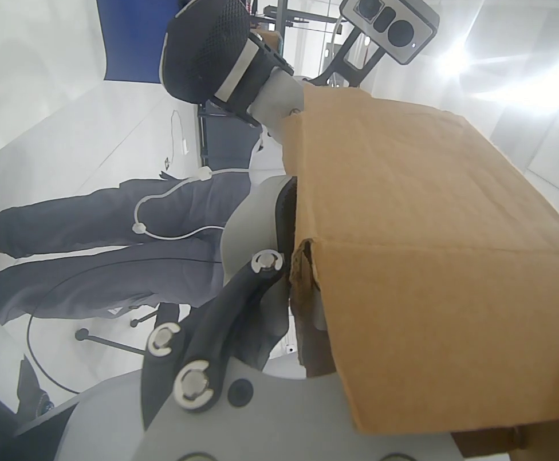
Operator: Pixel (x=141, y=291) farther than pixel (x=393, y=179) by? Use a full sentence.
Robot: Pixel (x=141, y=291) is farther from the camera than pixel (x=393, y=179) by 741 mm.
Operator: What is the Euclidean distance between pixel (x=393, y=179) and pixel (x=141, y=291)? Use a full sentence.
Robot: The segment joining pixel (x=393, y=179) and pixel (x=141, y=291) has a length of 881 mm.
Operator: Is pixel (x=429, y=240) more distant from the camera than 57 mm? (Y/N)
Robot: Y
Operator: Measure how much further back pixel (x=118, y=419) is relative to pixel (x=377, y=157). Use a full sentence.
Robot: The camera's distance to pixel (x=118, y=419) is greater than its distance to pixel (x=377, y=157) by 280 mm.
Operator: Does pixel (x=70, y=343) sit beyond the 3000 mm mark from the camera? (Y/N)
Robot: N
